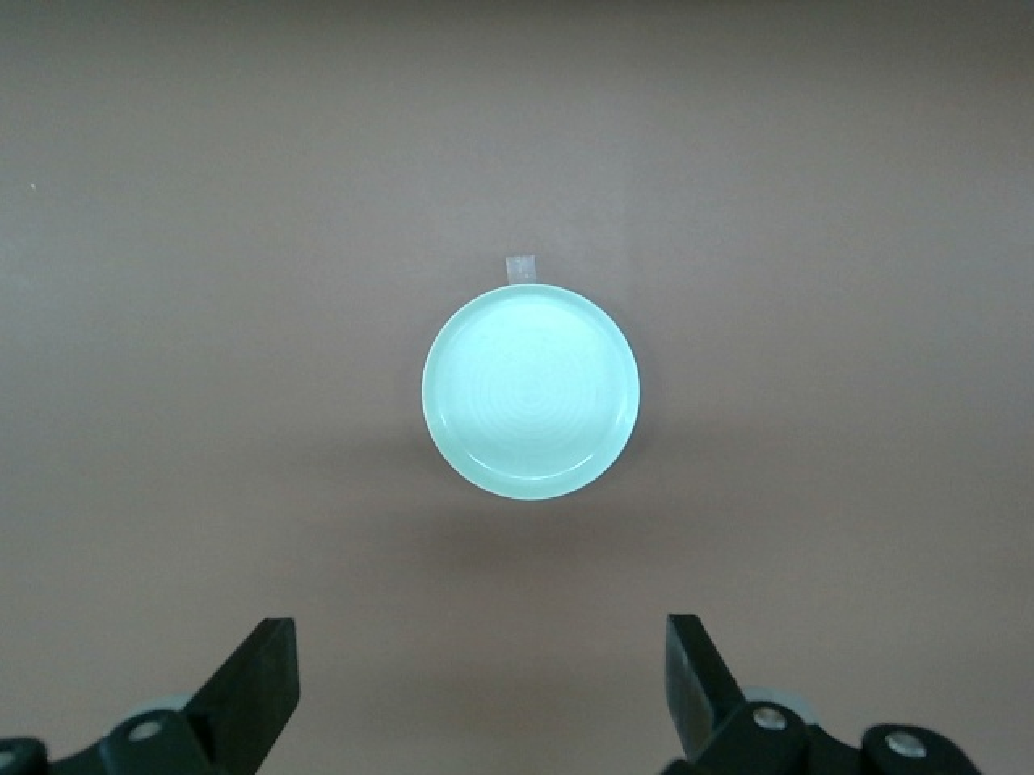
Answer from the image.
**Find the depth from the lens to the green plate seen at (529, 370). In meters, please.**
0.543

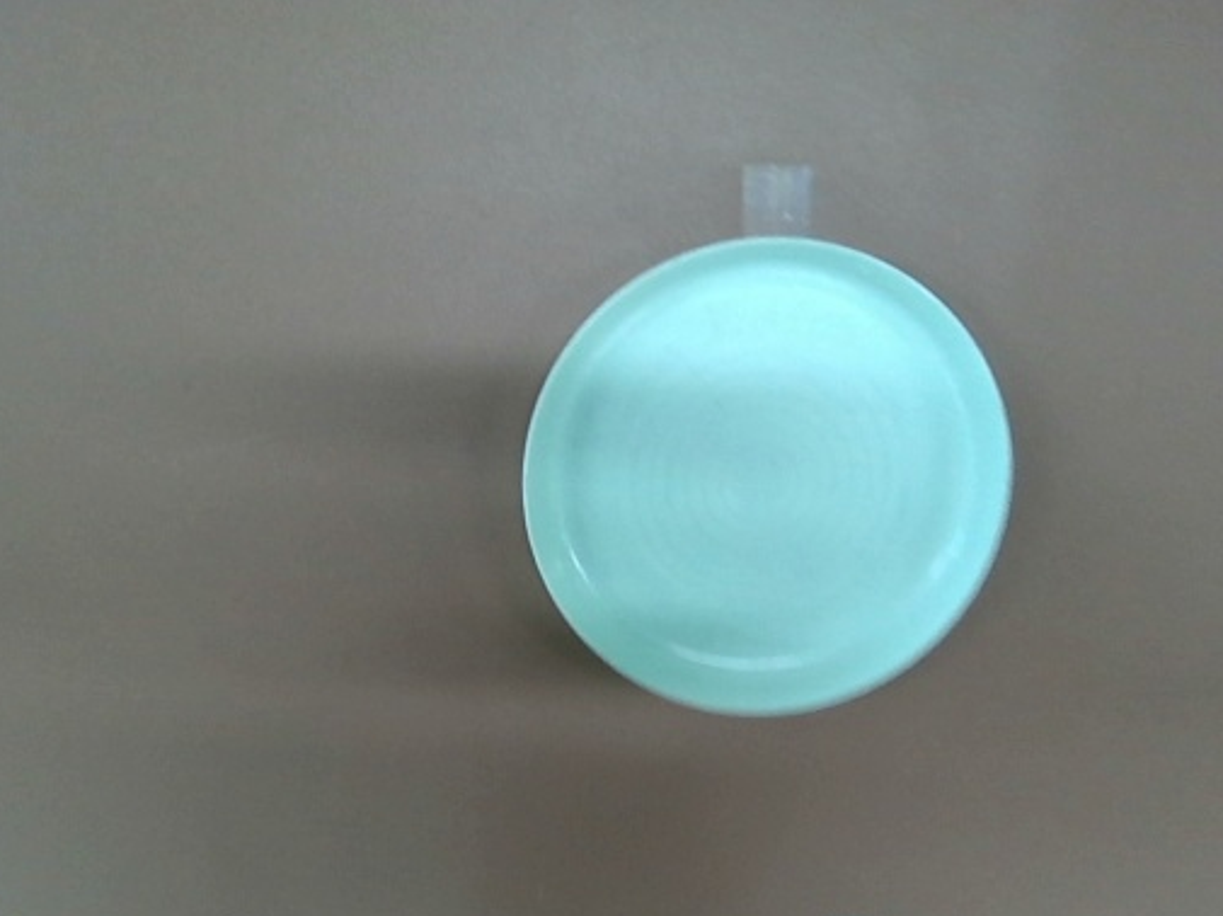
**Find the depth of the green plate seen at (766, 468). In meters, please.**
0.369

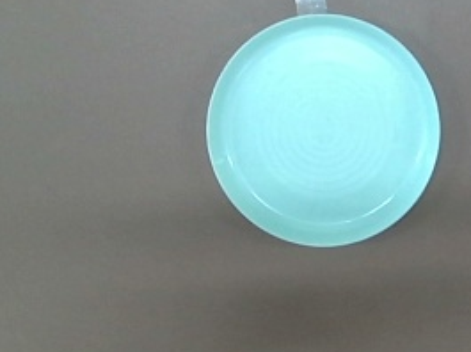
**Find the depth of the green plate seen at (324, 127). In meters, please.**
0.559

